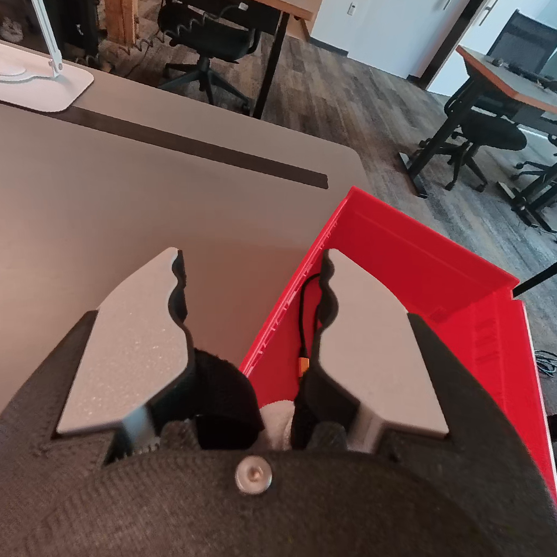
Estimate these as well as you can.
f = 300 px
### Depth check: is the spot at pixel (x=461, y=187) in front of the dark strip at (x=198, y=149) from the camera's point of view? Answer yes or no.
no

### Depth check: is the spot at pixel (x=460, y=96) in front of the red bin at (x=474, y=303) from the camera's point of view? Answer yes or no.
no

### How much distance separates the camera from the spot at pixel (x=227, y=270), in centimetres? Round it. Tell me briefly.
From where the picture was taken, the spot at pixel (x=227, y=270) is about 35 cm away.

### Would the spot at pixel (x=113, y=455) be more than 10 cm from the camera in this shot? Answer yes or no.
no

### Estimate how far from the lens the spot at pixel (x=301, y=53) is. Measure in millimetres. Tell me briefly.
The spot at pixel (x=301, y=53) lies at roughly 3527 mm from the camera.

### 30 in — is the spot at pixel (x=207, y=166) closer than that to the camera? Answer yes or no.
yes

